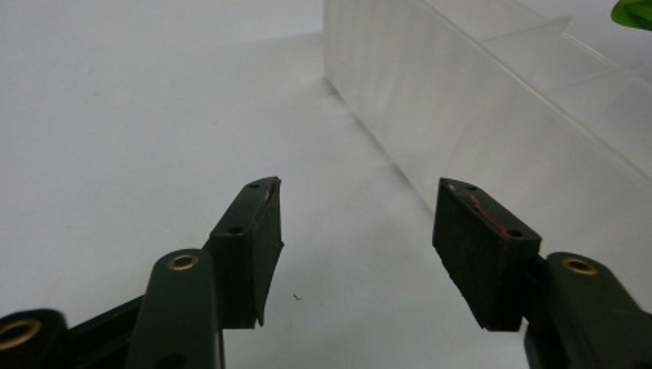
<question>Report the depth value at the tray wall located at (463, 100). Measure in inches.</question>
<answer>5.2</answer>
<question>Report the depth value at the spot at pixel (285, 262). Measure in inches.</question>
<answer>6.3</answer>
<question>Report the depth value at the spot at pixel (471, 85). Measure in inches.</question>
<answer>5.0</answer>
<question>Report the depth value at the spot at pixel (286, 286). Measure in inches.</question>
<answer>6.0</answer>
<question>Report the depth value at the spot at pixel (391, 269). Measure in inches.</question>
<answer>6.4</answer>
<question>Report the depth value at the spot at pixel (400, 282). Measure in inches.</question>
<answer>6.3</answer>
